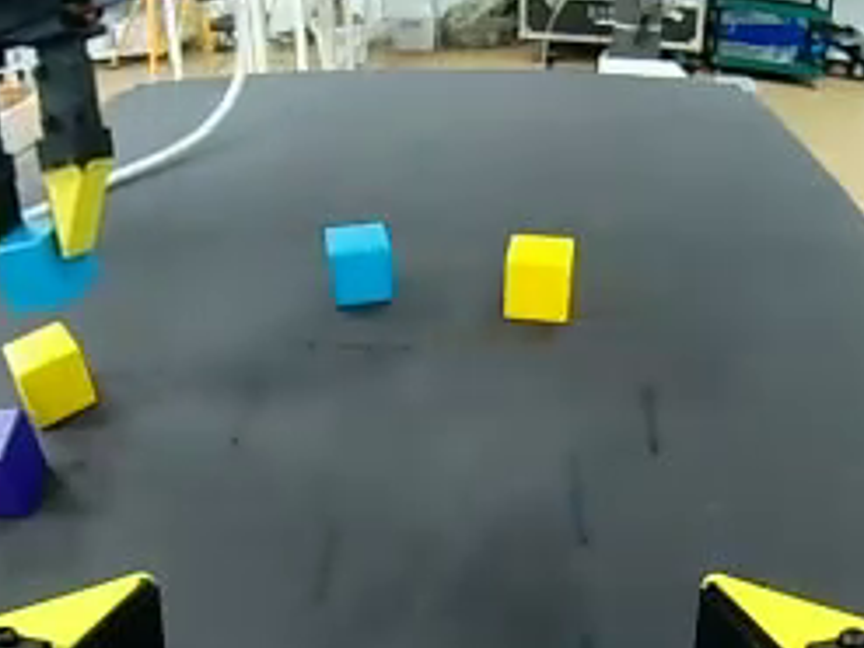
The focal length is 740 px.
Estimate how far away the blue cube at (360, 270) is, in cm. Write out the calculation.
Physical size ≈ 4.1 cm
Edges: (355, 226), (366, 310)
Size in pixels = √((366 - 355)² + (310 - 226)²) = 85 px
Depth = focal length × physical size / size in pixels = 740 × 4.1 / 85 = 35.7 cm
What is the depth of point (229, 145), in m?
0.561
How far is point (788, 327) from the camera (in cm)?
33.9
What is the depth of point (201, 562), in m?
0.229
